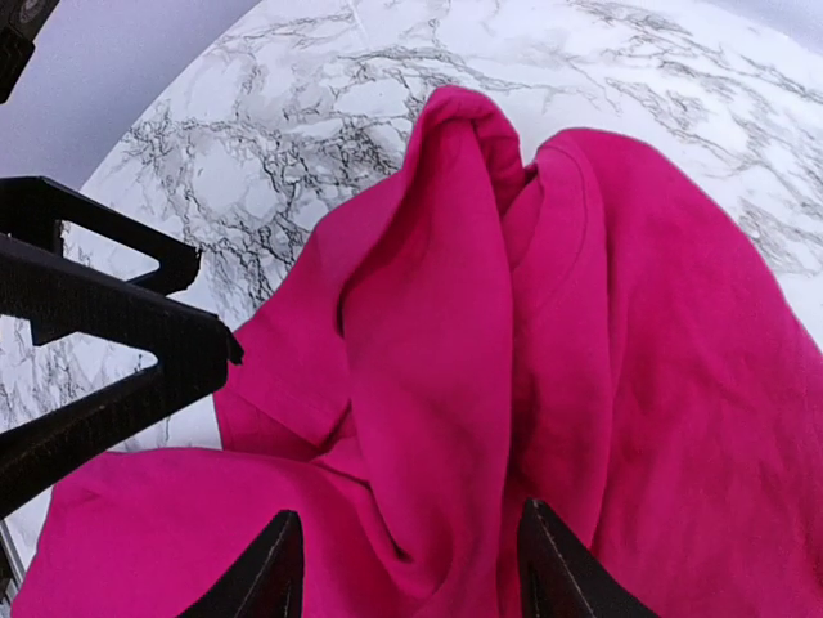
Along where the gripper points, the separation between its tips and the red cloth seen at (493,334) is 6 centimetres.
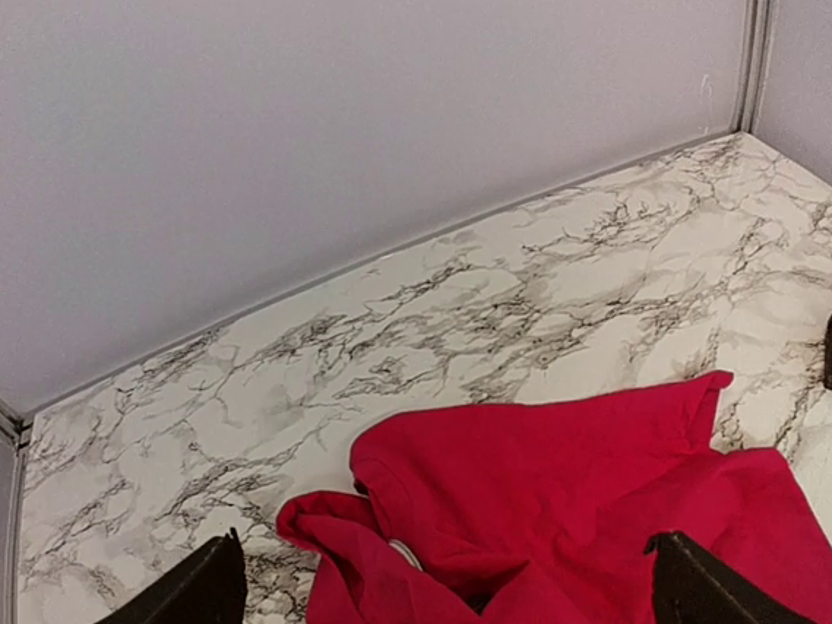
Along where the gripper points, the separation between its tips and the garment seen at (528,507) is 18 centimetres.
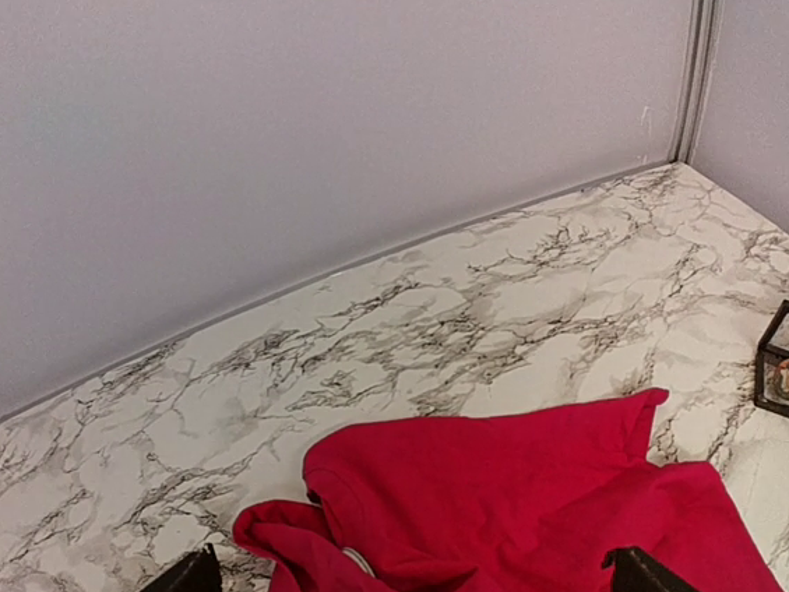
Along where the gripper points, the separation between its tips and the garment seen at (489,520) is 18 centimetres.
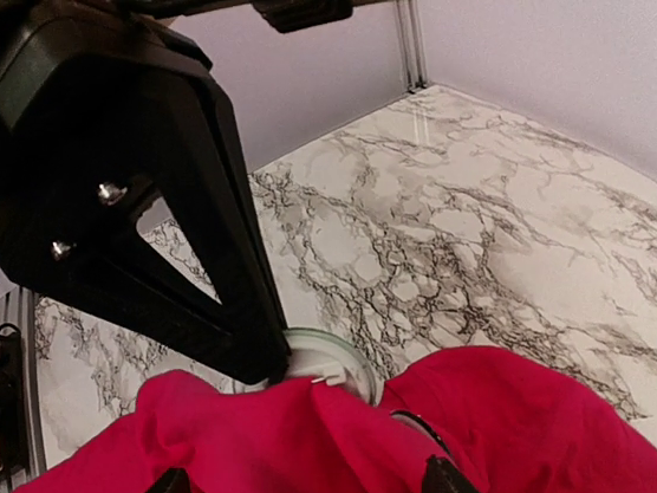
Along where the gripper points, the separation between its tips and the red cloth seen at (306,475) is 1 centimetre.
